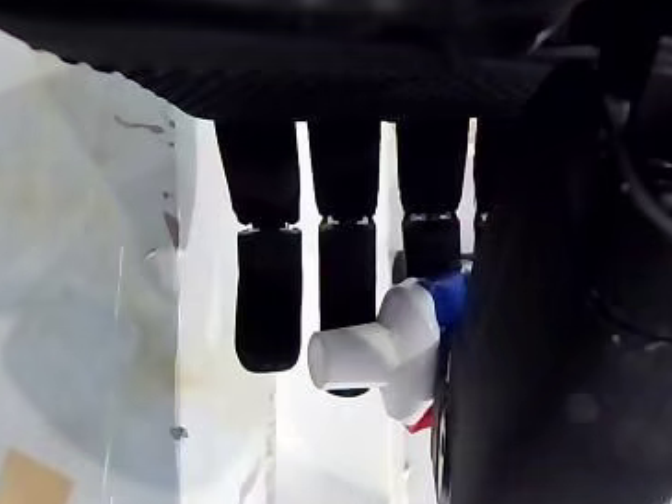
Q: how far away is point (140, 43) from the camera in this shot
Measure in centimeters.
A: 6.0 cm
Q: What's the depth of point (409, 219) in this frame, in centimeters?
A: 13.5 cm
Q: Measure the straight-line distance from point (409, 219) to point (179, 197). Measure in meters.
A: 0.085 m
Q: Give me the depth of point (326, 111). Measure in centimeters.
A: 8.3 cm
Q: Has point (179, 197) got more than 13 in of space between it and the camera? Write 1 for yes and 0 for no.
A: 0
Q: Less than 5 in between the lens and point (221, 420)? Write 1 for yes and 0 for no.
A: 0
